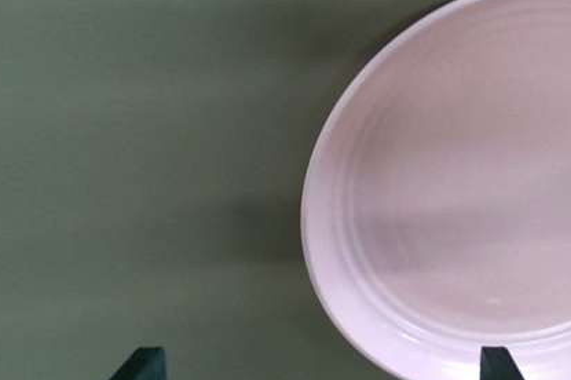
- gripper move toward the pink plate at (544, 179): Right: 0.094 metres / up: 0.045 metres / forward: 0.081 metres.
